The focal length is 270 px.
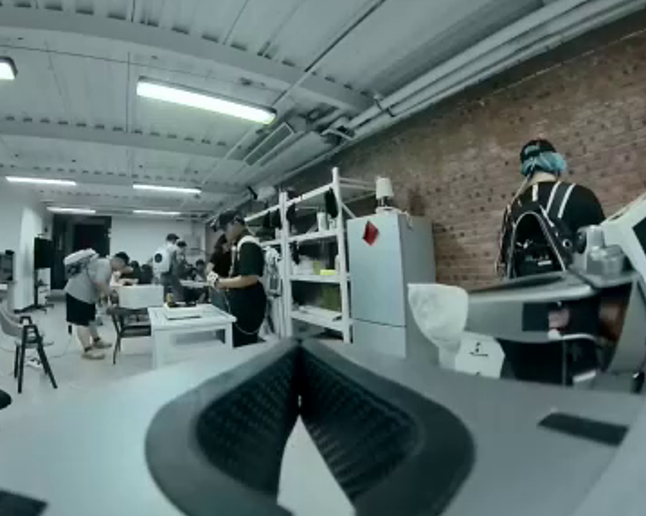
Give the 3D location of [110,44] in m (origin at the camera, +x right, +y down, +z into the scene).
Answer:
(-1.424, -1.396, 1.126)

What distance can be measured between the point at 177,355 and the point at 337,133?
8.277 ft

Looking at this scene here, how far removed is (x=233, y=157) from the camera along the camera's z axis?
3.61 m

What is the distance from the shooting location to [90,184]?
12.507 ft

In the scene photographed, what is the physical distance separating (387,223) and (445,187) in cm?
70.9

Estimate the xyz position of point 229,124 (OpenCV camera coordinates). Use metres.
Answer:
(-1.151, -1.633, 2.942)

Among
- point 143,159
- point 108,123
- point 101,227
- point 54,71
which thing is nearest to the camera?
point 54,71

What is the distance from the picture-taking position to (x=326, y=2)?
4.387 feet

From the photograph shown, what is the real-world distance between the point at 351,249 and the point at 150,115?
8.890ft

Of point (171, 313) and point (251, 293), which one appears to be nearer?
point (171, 313)

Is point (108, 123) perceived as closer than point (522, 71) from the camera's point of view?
No

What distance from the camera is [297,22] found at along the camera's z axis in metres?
1.50

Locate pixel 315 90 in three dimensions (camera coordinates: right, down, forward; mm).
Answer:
(-38, -1492, 2130)

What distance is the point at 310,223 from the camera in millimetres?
3560

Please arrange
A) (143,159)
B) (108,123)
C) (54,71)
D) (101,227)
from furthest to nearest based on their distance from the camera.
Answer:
(101,227)
(143,159)
(108,123)
(54,71)

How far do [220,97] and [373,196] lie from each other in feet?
5.97

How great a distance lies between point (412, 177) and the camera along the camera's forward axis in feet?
8.04

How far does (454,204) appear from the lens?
85.18 inches

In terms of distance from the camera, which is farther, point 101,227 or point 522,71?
point 101,227

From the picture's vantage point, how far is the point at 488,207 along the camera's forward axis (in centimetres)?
194.8

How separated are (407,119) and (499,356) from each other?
85.13 inches

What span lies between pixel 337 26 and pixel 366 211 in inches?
73.01

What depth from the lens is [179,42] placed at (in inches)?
54.36
